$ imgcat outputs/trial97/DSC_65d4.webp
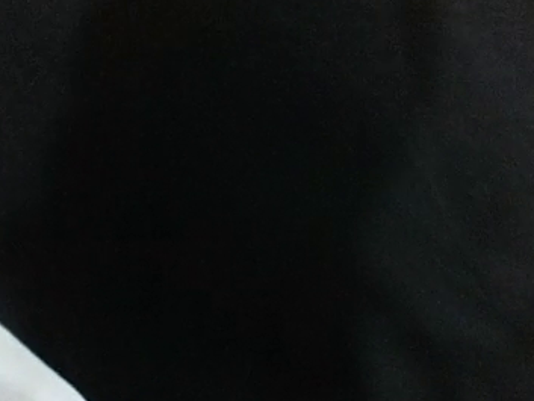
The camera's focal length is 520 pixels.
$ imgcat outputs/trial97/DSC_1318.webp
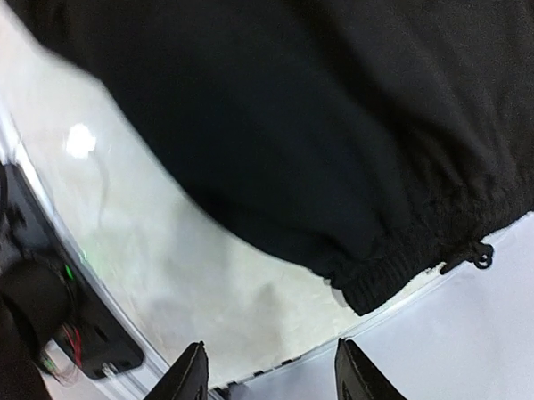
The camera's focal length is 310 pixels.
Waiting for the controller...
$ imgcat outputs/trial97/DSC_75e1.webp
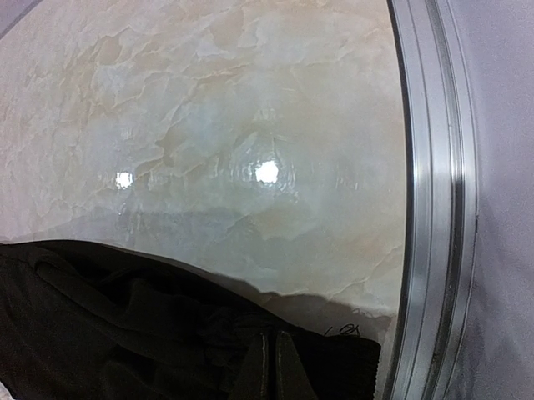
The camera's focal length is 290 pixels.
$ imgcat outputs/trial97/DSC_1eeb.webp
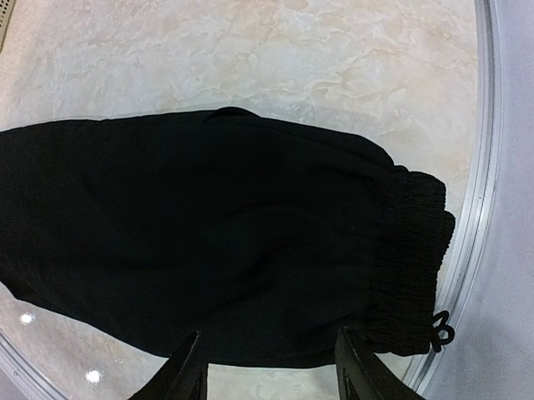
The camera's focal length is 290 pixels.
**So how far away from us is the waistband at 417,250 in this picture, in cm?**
Estimated at 18 cm.

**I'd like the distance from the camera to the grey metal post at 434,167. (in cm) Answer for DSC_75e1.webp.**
12 cm or so.

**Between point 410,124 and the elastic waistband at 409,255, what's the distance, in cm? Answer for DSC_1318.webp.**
Straight line: 9 cm.

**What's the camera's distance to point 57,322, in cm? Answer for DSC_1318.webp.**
Depth: 16 cm.

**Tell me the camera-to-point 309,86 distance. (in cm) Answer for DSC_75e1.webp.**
Estimated at 13 cm.

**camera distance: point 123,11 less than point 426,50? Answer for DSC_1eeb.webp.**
no

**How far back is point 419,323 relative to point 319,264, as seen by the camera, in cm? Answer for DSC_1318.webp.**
Around 4 cm deeper.

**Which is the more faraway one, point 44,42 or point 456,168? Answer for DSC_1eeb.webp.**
Probably point 44,42.

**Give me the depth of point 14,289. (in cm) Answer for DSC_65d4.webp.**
Close to 8 cm.

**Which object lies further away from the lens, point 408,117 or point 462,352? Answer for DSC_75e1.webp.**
I'd go with point 462,352.

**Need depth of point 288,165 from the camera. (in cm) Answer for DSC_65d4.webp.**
Estimated at 7 cm.

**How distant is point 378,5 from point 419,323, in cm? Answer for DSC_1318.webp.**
I get 25 cm.

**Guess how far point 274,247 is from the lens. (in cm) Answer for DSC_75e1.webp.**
13 cm, roughly.

